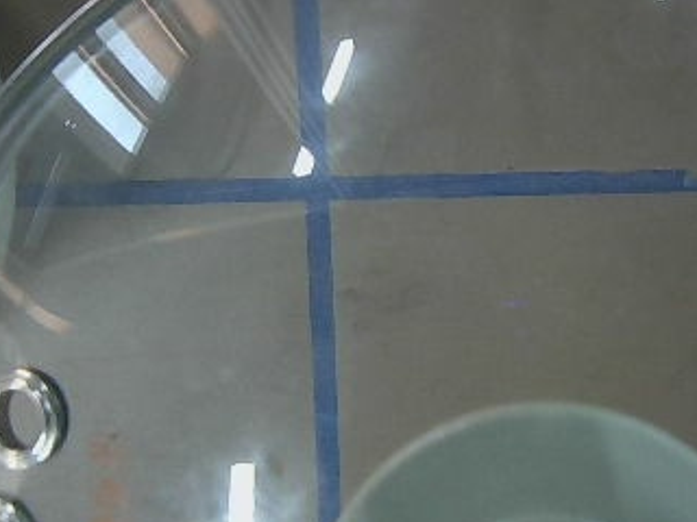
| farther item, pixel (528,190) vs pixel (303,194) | pixel (528,190) |
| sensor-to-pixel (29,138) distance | 216 millimeters |
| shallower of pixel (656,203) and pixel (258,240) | pixel (258,240) |
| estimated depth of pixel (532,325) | 414 millimeters |
